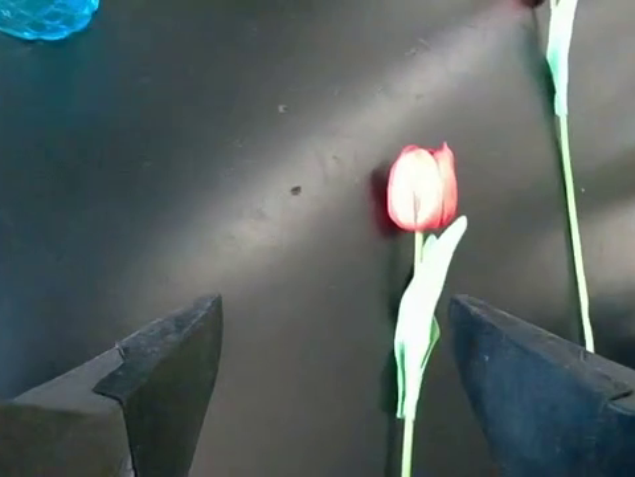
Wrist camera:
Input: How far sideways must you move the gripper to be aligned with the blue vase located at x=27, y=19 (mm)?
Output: left: 123
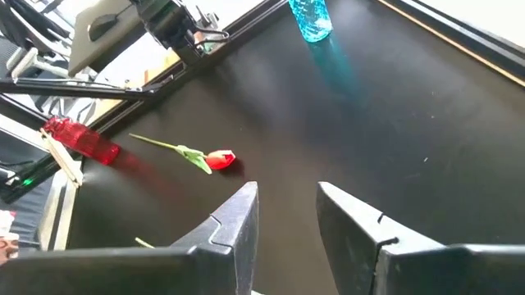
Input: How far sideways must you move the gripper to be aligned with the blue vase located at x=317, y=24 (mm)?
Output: right: 77
